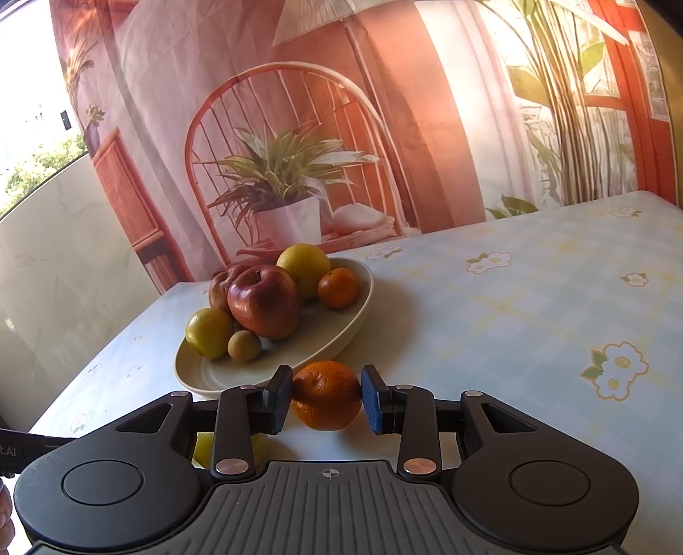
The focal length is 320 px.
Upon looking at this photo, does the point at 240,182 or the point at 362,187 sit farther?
the point at 240,182

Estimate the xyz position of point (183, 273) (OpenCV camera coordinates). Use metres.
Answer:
(-0.354, -0.061, 0.729)

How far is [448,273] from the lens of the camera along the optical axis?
273mm

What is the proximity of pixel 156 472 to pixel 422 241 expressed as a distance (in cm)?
35.2

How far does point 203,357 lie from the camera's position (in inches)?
11.23

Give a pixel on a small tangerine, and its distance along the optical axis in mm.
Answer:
[338, 287], 270 mm

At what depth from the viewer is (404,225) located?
1.606 ft

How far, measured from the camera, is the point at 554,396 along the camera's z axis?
0.128 meters

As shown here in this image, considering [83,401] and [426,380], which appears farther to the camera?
[83,401]

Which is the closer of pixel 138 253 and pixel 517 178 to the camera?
pixel 517 178

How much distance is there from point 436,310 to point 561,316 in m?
0.097

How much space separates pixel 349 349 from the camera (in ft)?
0.769

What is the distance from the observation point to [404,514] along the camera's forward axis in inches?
1.71

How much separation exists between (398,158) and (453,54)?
18.4 centimetres

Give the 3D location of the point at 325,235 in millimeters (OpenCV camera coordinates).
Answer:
(-4, -108, 537)

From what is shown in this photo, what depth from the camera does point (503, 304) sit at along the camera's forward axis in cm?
20.7

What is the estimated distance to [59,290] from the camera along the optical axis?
79.5cm

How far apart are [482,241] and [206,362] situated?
29.9 centimetres
